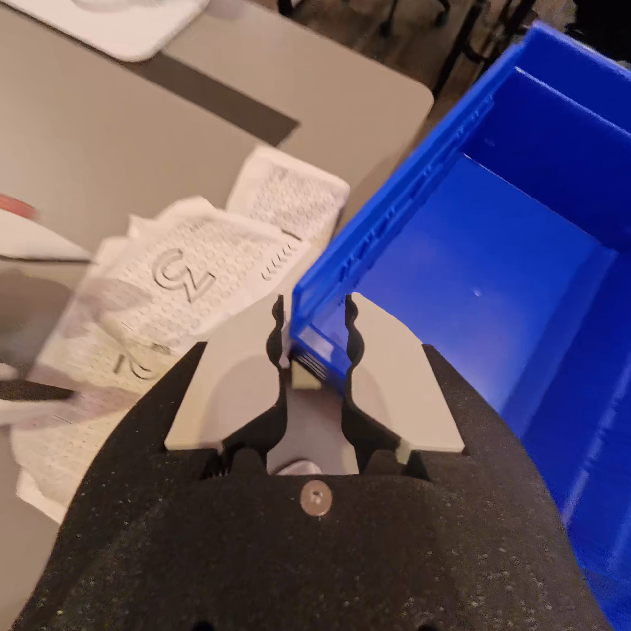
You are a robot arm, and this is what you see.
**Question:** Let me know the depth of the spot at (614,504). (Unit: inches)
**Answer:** That's 5.7 in.

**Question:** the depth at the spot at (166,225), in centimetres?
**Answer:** Its depth is about 19.6 cm.

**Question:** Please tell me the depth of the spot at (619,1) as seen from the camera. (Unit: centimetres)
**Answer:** The spot at (619,1) sits about 102.6 cm away.

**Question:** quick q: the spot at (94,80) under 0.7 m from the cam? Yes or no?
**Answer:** yes

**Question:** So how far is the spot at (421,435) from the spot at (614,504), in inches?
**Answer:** roughly 7.0 in

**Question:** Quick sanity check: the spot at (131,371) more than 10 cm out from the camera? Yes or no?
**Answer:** yes

